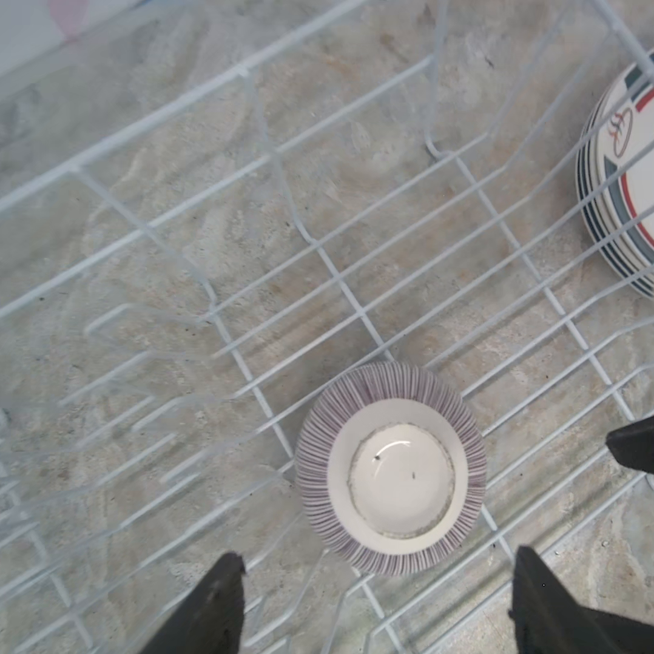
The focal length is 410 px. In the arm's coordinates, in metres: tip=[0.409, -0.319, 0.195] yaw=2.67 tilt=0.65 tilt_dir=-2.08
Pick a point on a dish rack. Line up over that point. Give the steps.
Dish rack: at (58, 460)
Going straight down, the gripper lands at: (361, 498)
Error right in the picture ≈ -0.194 m
Error up in the picture ≈ 0.011 m
Picture right, in the arm's axes = (cos(yaw), sin(yaw)) = (cos(2.67), sin(2.67)) = (-0.891, 0.454)
Picture up, in the arm's axes = (-sin(yaw), cos(yaw)) = (-0.454, -0.891)
Move = error right * picture right + error up * picture up = -0.194 * (-0.891, 0.454) + 0.011 * (-0.454, -0.891) = (0.168, -0.098) m
Target = tip + move = (0.409, -0.319) + (0.168, -0.098) = (0.577, -0.417) m
Length of the move = sqrt(0.168^2 + (-0.098)^2) = 0.194 m
Lined up before the move (within 0.02 m)? 0.194 >= 0.02, so no
